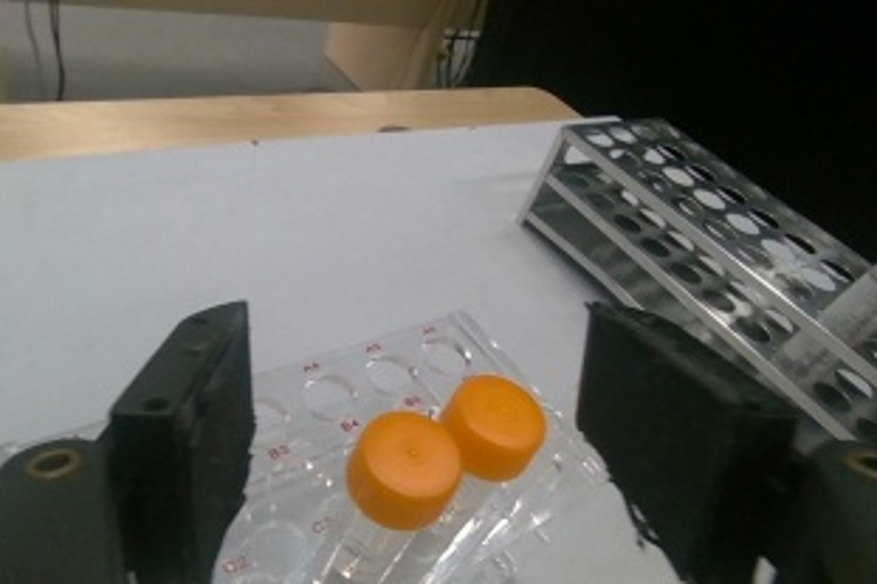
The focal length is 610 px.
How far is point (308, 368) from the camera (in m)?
0.194
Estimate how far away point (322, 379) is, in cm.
19.3
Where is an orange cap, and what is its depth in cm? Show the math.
Position in the image: (401, 464)
Edges: (373, 520), (433, 421)
Size in pixels = sqrt((433 - 373)**2 + (520 - 421)**2) = 116 px
True size ~ 2.2 cm
Distance from the camera = focal length * true size / size in pixels = 610 * 2.2 / 116 = 11.6 cm
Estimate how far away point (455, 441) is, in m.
0.126
